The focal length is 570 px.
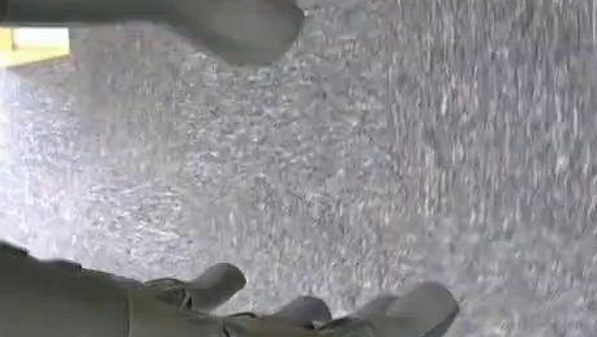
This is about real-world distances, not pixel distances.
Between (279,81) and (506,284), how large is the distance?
457 millimetres

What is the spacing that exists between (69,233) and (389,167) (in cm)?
119.4

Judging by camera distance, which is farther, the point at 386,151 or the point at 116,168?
the point at 116,168

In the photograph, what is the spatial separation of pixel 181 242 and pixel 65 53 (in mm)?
704

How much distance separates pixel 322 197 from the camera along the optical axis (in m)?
0.85

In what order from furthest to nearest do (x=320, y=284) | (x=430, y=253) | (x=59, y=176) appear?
(x=59, y=176), (x=320, y=284), (x=430, y=253)

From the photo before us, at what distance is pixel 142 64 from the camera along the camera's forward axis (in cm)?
121.7

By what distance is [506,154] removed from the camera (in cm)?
63.2

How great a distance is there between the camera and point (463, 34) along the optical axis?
0.65m

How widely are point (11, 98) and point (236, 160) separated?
1286mm

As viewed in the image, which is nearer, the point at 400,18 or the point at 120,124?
the point at 400,18

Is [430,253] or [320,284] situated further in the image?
[320,284]

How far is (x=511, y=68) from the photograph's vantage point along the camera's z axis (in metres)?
0.62

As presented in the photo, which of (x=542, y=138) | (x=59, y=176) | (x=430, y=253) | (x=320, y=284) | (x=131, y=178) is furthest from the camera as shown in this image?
(x=59, y=176)

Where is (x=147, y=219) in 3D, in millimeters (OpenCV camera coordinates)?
(-339, 115, 1275)

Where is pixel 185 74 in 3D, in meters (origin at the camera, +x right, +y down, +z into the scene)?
(-0.219, -0.182, 1.097)

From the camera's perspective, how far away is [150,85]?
1.20 metres

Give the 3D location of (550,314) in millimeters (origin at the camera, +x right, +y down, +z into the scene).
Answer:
(277, 160, 615)

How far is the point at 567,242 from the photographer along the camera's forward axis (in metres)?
0.59

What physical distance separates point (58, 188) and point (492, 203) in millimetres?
1384

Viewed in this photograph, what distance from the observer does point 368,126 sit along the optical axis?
2.536 ft

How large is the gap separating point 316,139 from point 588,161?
0.39 meters

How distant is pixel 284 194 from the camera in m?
0.92
